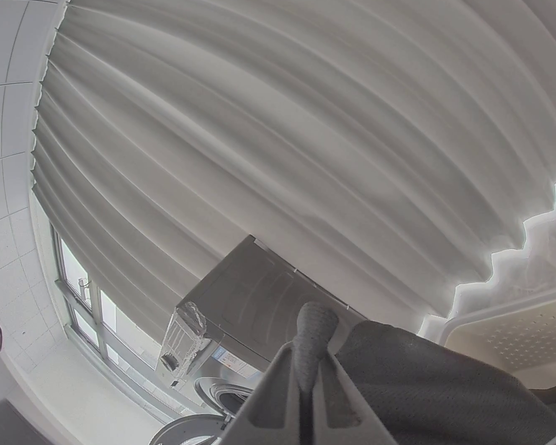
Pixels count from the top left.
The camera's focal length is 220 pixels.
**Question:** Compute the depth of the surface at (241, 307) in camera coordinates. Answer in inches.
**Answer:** Its depth is about 21.2 inches.

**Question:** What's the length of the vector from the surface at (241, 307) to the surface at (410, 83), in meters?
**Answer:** Straight line: 0.811 meters.

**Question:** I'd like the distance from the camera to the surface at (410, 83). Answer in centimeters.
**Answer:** 51.9 centimeters, roughly.

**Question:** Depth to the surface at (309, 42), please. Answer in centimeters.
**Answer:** 52.4 centimeters from the camera.

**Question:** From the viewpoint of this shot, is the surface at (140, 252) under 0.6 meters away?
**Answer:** No

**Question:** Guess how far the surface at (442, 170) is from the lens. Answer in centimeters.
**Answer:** 55.5 centimeters, roughly.

